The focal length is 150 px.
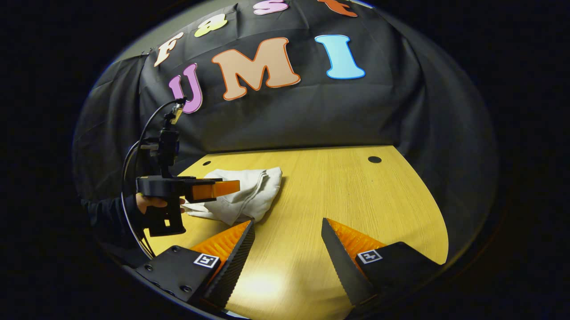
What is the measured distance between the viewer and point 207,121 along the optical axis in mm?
669

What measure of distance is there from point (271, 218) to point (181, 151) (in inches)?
36.50

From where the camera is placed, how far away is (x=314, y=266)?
20.0cm

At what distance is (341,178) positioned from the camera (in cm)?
43.0

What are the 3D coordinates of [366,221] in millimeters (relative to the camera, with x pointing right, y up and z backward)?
(185, -151, -265)

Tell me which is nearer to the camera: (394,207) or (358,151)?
(394,207)

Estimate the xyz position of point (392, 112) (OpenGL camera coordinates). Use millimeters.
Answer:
(465, 253, -450)

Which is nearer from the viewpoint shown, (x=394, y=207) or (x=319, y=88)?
(x=394, y=207)

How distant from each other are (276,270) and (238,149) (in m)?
0.71

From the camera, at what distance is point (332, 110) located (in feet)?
1.75

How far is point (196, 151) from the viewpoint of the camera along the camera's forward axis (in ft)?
2.83

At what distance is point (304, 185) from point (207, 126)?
640mm

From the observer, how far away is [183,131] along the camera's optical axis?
71.9 cm

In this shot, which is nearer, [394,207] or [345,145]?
[394,207]

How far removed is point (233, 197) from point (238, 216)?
58 mm

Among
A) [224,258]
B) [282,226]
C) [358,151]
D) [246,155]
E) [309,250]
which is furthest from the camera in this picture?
[246,155]

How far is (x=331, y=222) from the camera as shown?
134 mm

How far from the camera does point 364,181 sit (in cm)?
39.0

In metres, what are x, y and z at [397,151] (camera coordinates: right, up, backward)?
(0.494, 0.060, -0.488)

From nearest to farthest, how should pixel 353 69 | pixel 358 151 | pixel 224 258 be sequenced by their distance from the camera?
pixel 224 258 < pixel 353 69 < pixel 358 151

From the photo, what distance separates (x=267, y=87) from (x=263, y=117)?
0.520ft

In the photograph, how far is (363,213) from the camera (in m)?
0.29

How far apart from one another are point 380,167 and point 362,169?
73 millimetres
